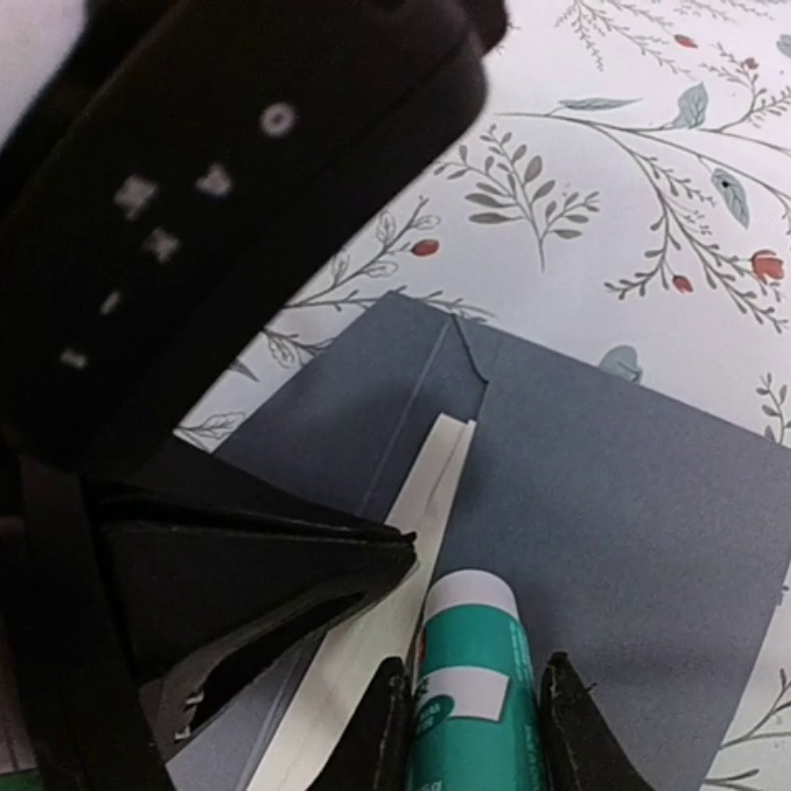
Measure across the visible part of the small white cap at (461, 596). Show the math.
Physical size ≈ 1.8 cm
Endpoints: (427, 598), (513, 593)
Apparent size = √((513 − 427)² + (598 − 593)²) = 86 px
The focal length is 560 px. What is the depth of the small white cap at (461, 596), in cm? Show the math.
Depth = focal length × physical size ÷ apparent size = 560 × 1.8 ÷ 86 = 11.7 cm
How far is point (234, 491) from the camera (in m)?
0.090
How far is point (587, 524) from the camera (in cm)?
13.4
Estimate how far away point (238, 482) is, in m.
0.093
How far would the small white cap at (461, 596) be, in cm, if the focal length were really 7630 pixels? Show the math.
Depth = focal length × physical size ÷ apparent size = 7630 × 1.8 ÷ 86 = 159.7 cm
